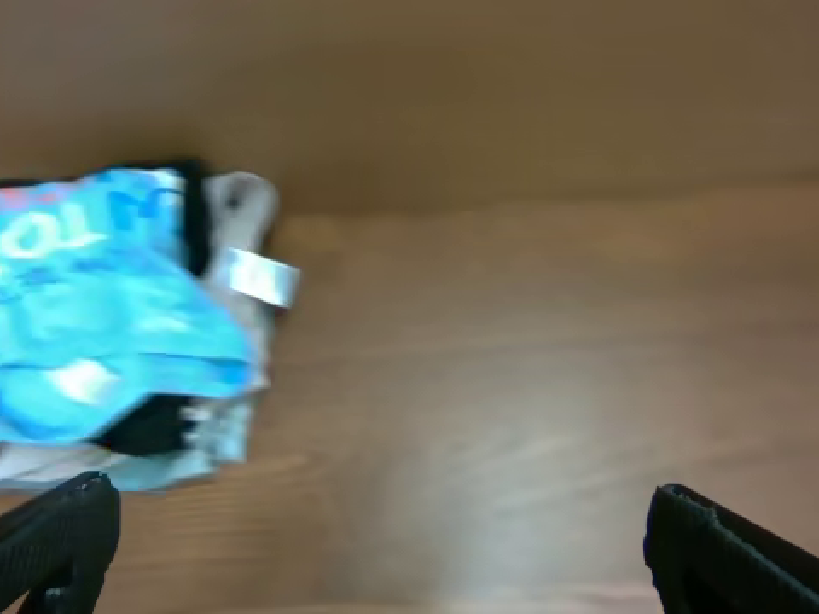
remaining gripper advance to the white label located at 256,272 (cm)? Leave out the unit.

38.2

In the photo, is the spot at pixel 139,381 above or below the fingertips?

Above

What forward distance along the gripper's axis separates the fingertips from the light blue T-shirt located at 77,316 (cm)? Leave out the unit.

28.2

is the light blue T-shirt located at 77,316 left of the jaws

Yes

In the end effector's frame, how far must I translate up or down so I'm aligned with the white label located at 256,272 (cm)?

11.4 down

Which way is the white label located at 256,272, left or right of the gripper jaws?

left

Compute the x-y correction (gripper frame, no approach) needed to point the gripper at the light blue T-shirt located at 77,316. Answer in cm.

22.1 to the left / 10.7 down

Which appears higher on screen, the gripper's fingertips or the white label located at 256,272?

The white label located at 256,272

